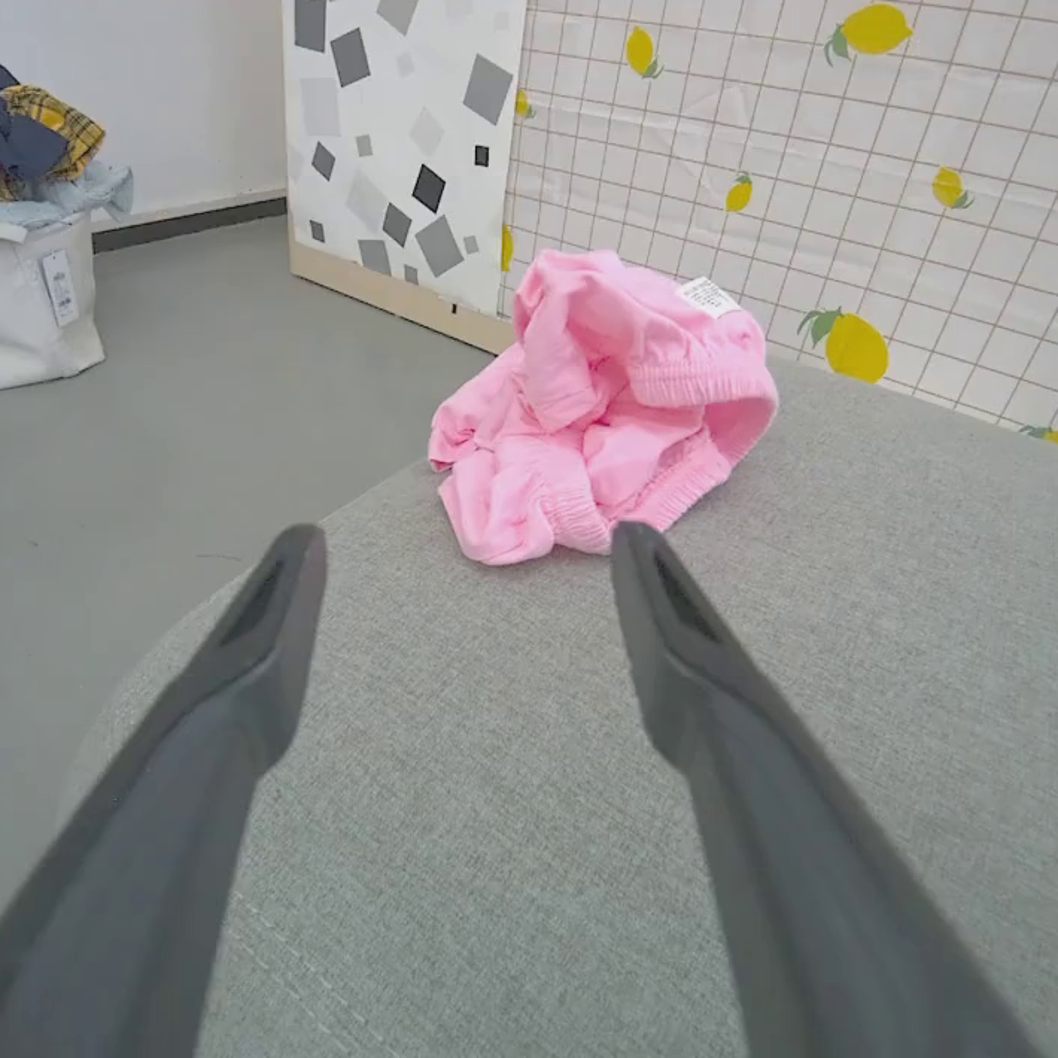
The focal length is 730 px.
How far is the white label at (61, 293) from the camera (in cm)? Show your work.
True span ≈ 10.8 cm
Endpoints: (52, 252), (69, 324)
Span in pixels = sqrt((69 - 52)^2 + (324 - 252)^2) = 74 px
Distance = focal length * true span / span in pixels = 730 * 10.8 / 74 = 106.5 cm
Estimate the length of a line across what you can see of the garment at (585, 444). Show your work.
True span ≈ 13.0 cm
Endpoints: (510, 563), (681, 296)
Span in pixels = sqrt((681 - 510)^2 + (563 - 296)^2) = 317 px
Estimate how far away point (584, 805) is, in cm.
22.8
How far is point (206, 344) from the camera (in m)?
1.355
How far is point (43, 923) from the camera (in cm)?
5.5
